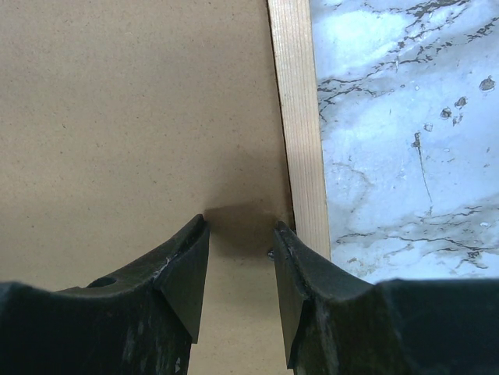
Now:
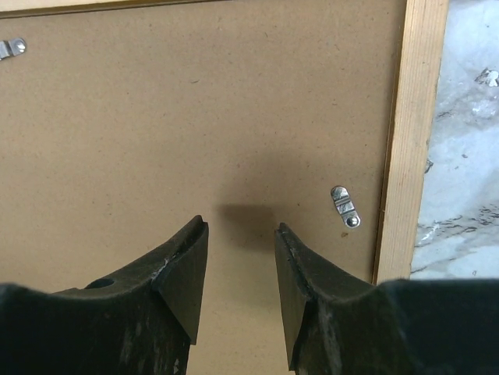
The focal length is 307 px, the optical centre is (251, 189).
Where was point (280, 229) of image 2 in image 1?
on the gripper
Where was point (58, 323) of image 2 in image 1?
on the gripper
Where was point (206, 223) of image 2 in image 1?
on the gripper
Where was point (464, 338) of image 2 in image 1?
on the gripper
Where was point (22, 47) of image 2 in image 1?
out of view
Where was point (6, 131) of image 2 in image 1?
out of view
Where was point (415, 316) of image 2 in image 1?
on the gripper
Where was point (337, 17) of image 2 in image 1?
out of view
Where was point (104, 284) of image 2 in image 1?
on the gripper
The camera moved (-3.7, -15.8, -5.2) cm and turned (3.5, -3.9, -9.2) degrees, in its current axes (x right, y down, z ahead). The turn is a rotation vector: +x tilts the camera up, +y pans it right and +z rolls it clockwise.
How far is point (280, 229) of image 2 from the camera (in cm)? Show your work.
Match in image 1: it moves with the camera, so can't triangulate
Depth ≈ 12.8 cm
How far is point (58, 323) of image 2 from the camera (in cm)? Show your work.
Match in image 1: it moves with the camera, so can't triangulate
Depth ≈ 4.4 cm
